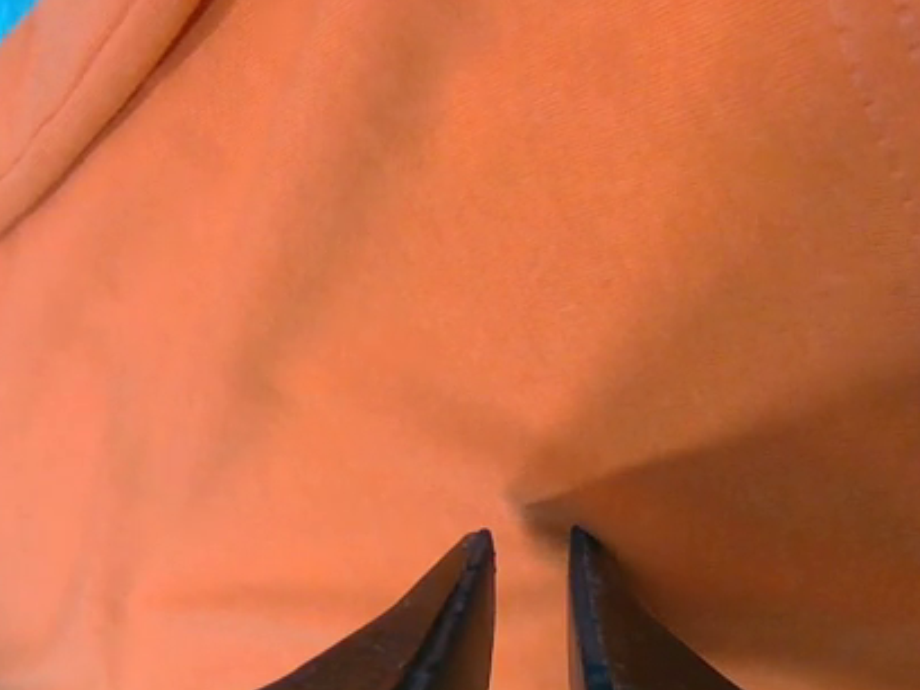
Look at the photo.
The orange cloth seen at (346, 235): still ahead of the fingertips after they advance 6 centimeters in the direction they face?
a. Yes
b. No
b
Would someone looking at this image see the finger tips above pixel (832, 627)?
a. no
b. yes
b
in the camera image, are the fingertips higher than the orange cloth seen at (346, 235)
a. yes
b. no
b
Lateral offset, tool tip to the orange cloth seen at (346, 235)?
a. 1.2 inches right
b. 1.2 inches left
b
